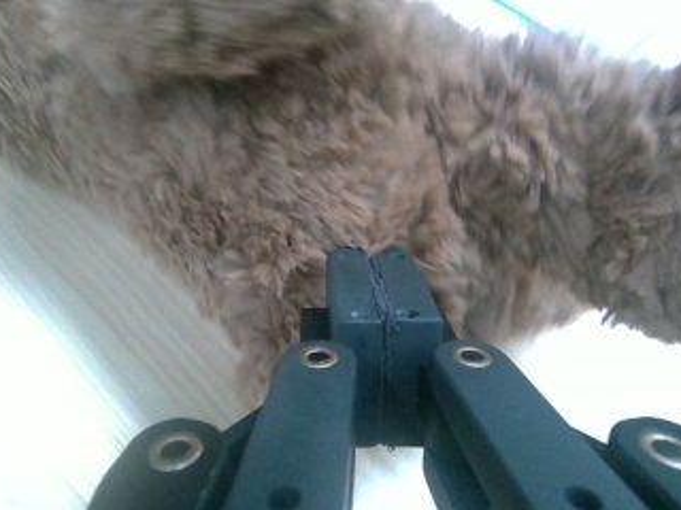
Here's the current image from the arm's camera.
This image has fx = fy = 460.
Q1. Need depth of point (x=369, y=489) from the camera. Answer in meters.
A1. 0.189

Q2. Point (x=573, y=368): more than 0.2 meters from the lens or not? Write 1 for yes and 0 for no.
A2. 1

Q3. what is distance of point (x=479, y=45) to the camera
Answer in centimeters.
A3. 12.4

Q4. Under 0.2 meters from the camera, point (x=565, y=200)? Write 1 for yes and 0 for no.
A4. 1

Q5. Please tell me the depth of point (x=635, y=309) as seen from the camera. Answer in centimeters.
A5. 11.4

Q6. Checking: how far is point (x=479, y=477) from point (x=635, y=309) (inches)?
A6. 3.1

